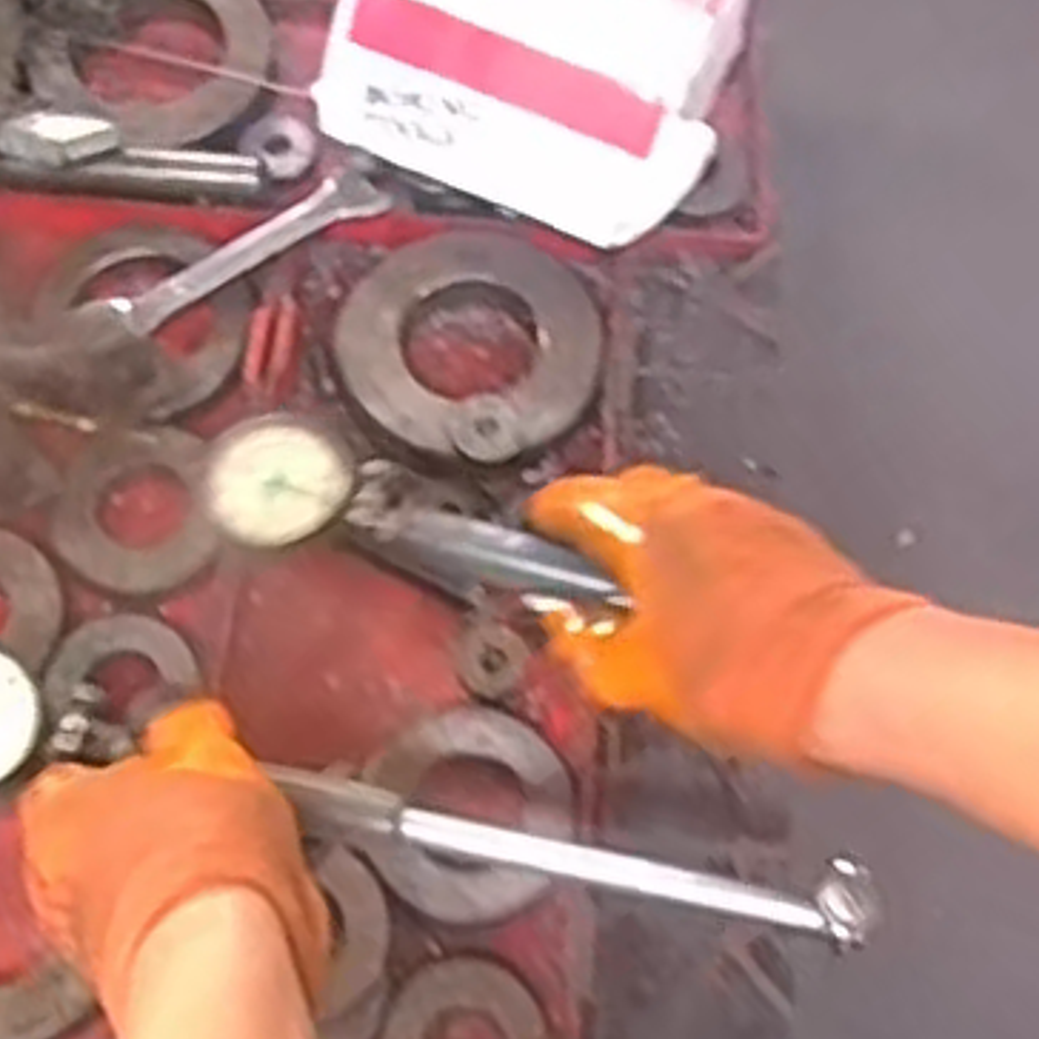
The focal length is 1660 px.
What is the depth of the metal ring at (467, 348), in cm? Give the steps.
Opposite edges: (328, 348), (607, 348)
Actual size: about 12.1 cm
Size in pixels = 607 - 328 = 279 px
Depth = focal length * actual size / size in pixels = 1660 * 12.1 / 279 = 72.0 cm
